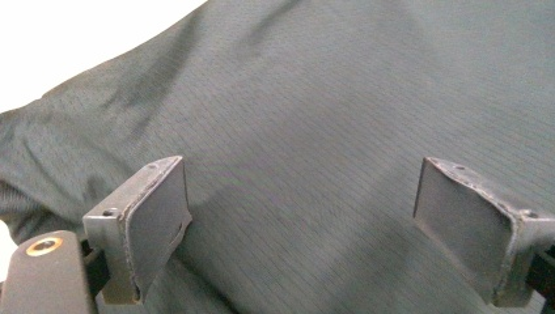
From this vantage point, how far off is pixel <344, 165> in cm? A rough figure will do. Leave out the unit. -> 13
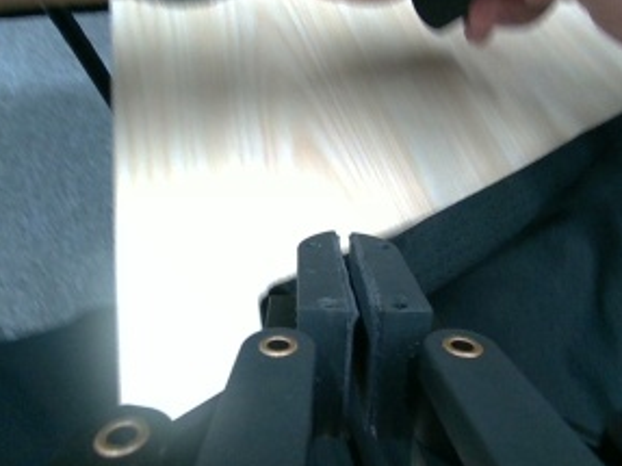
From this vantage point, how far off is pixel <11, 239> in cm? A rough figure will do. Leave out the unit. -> 88
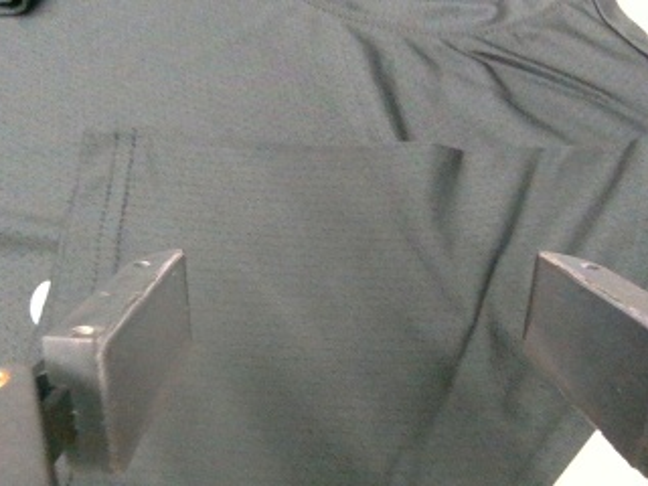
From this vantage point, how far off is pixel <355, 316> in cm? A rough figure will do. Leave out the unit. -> 13
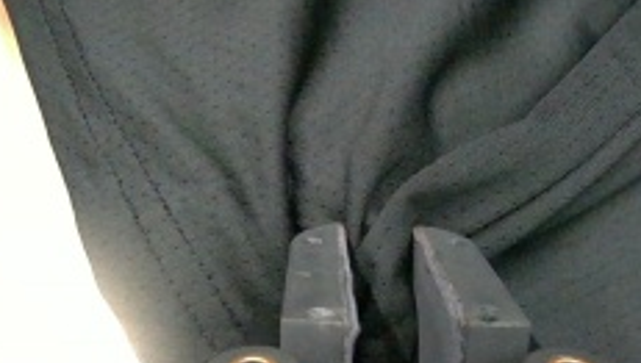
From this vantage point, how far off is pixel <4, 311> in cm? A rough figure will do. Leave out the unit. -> 13
